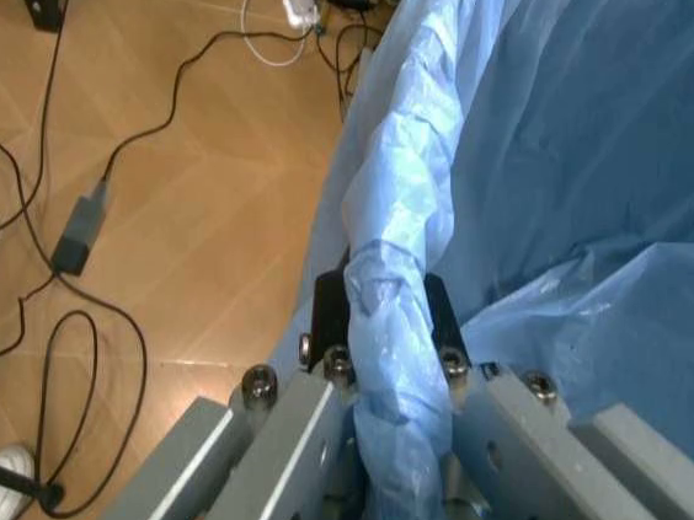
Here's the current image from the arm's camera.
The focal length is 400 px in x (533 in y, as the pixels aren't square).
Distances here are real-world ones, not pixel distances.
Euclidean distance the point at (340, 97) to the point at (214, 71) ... 351mm
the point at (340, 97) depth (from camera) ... 1151mm
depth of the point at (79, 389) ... 769mm
